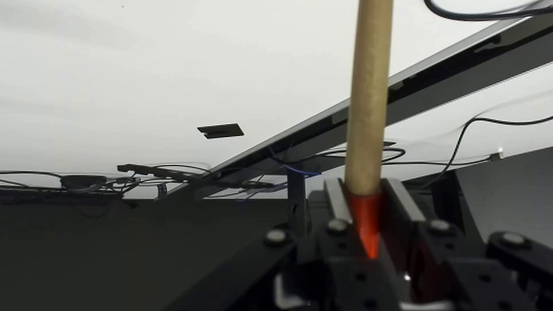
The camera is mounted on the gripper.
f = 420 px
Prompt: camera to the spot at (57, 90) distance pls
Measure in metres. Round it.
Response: 0.58 meters.

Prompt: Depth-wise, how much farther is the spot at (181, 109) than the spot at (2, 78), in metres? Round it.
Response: 0.16 meters.

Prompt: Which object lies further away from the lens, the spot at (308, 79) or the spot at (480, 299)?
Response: The spot at (308, 79).

